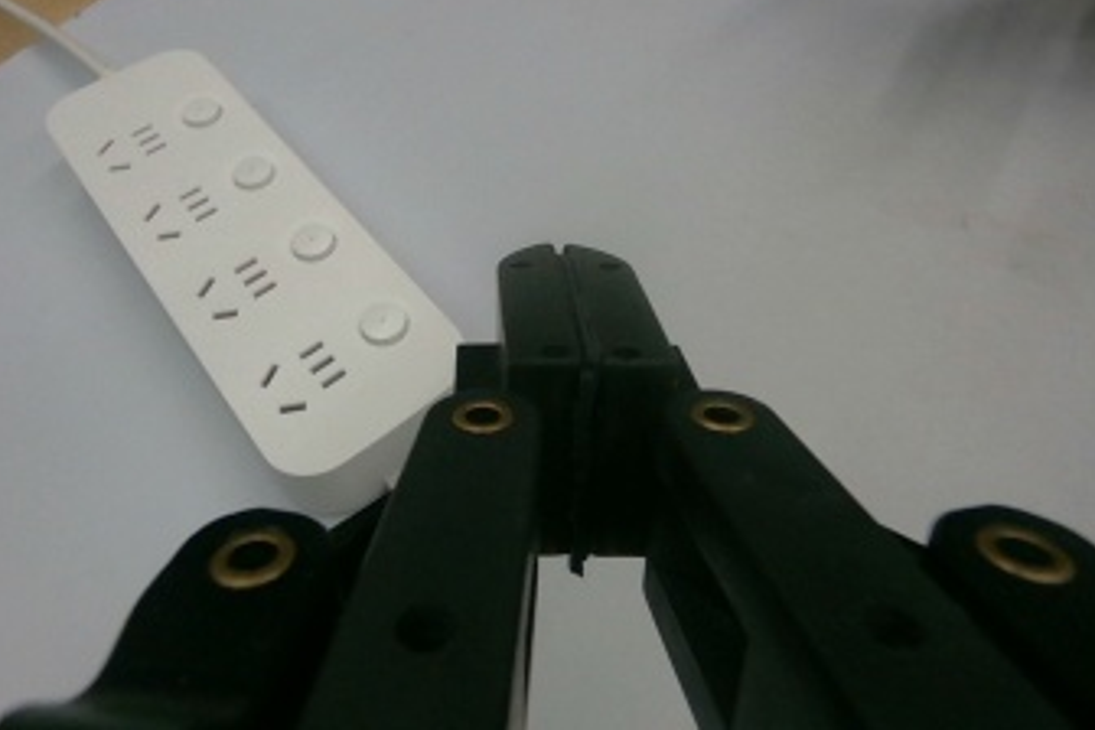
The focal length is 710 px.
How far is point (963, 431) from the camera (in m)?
0.230
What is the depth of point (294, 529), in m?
0.065
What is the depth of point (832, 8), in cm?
34.9
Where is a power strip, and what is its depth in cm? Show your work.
Location: (242, 249)
Edges: (176, 326), (347, 212)
Apparent size = sqrt((347 - 176)**2 + (326 - 212)**2) = 206 px
True size ~ 6.7 cm
Depth = focal length * true size / apparent size = 710 * 6.7 / 206 = 23.1 cm
